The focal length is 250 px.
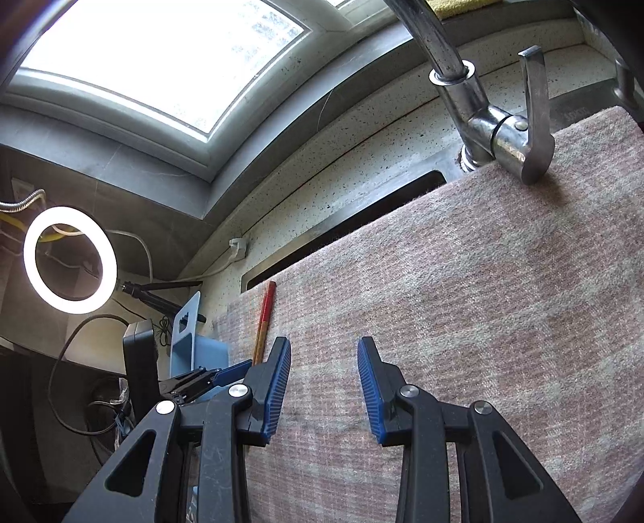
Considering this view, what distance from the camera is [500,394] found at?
0.107 meters

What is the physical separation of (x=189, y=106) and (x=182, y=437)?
0.516m

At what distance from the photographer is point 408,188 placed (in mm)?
235

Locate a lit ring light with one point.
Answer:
[71,260]

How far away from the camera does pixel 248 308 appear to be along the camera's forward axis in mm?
321

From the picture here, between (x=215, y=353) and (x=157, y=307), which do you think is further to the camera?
(x=157, y=307)

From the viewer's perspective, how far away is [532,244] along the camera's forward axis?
0.367 ft

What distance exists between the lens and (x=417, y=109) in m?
0.251

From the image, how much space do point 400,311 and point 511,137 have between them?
14.4 centimetres

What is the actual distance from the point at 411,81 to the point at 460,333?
0.286m

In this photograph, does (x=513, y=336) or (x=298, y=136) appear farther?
(x=298, y=136)

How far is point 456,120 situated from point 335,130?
0.597ft

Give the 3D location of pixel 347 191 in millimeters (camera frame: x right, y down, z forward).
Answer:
(30, -111, 300)

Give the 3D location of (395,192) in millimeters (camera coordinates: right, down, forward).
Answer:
(76, -91, 245)

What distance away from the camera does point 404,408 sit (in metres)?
0.072

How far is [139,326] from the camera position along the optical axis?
16.0 centimetres

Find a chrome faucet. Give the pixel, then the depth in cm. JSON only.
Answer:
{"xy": [483, 121], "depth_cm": 12.0}

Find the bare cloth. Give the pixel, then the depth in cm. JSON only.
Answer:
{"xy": [483, 302], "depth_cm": 13.1}

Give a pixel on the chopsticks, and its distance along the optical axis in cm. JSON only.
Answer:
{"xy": [266, 314], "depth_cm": 28.4}

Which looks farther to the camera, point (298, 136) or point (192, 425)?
point (298, 136)

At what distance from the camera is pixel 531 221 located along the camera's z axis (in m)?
0.113
